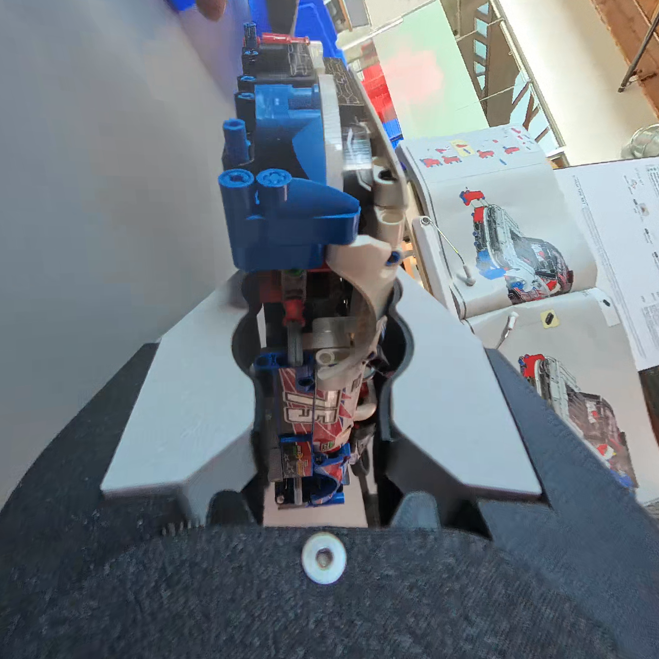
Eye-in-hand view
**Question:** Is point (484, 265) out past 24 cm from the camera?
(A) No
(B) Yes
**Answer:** B

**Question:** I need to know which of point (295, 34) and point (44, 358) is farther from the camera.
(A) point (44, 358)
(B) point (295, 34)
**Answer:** B

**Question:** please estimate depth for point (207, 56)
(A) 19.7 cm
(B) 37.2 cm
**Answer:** B

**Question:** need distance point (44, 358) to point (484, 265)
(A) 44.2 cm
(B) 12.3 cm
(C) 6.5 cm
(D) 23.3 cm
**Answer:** A

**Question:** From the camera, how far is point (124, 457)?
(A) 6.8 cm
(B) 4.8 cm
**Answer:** A

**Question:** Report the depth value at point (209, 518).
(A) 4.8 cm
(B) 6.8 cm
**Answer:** B

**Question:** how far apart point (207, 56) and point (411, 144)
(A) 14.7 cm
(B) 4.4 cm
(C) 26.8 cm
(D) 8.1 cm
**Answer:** C

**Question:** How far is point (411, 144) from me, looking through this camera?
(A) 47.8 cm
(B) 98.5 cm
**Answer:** A

